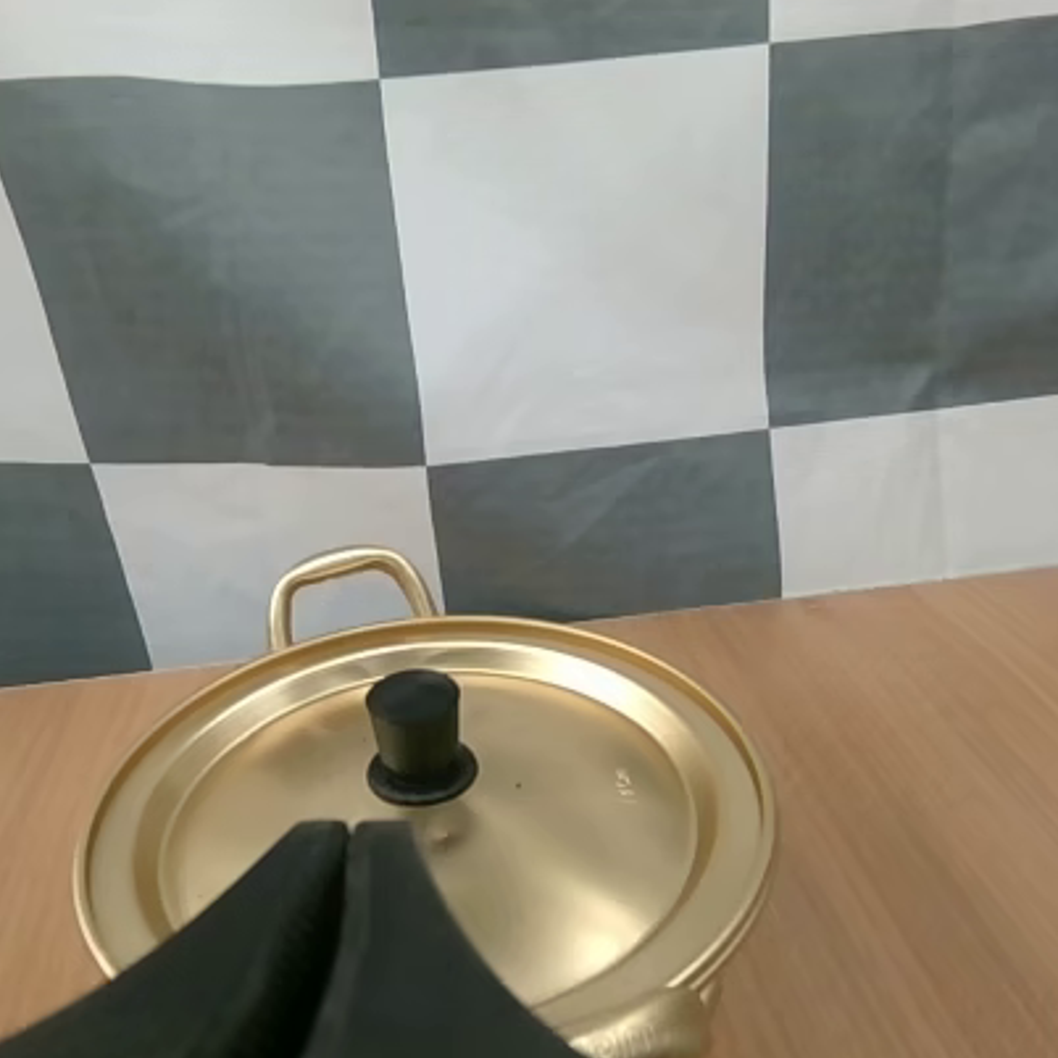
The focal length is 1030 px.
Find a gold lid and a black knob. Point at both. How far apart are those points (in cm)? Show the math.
Gold lid: pixel (601, 856), depth ≈ 23.9 cm
Black knob: pixel (422, 764), depth ≈ 25.1 cm
Offset across the image ≈ 4.6 cm
Depth offset = 25.1 − 23.9 = 1.2 cm
Straight-line distance = √(offset across the image² + depth offset²) = √(4.6² + 1.2²) = 4.8 cm
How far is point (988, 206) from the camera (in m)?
0.443
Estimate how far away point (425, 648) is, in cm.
31.4
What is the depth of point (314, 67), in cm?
41.8
